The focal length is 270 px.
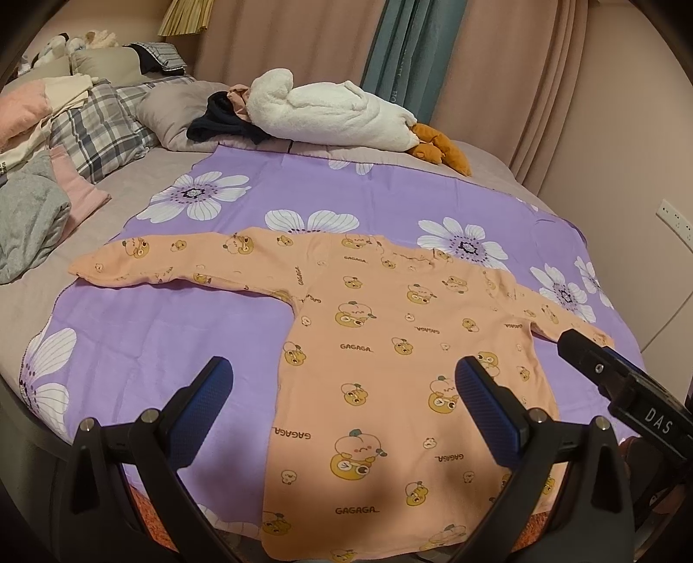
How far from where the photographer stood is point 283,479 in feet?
0.54

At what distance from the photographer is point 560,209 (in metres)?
1.24

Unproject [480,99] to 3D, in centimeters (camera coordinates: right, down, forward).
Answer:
(74.7, -103.7, 109.3)

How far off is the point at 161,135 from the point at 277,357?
2.831 feet

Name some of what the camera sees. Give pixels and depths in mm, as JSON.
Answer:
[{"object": "purple flowered sheet", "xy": [173, 312], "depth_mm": 256}, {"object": "dark garment", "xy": [221, 124], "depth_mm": 606}, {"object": "white plush toy", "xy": [338, 113], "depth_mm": 593}, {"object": "small peach long-sleeved shirt", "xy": [381, 338], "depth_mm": 293}]

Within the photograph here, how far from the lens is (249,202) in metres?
0.47

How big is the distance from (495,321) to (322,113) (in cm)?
61.6

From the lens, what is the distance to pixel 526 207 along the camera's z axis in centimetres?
68.4

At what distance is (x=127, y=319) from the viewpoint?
22.8 cm

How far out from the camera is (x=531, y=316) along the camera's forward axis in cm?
37.9

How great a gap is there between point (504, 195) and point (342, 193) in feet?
1.65

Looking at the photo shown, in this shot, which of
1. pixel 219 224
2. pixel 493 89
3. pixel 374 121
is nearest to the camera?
pixel 219 224

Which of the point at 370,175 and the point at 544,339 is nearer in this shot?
the point at 544,339

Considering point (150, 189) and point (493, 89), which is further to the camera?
point (493, 89)

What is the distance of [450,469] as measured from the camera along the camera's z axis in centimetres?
18.9

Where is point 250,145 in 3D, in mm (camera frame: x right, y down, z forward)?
(-283, -401, 663)

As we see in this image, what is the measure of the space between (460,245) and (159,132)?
0.96 m

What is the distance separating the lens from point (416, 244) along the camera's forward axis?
48.6 cm
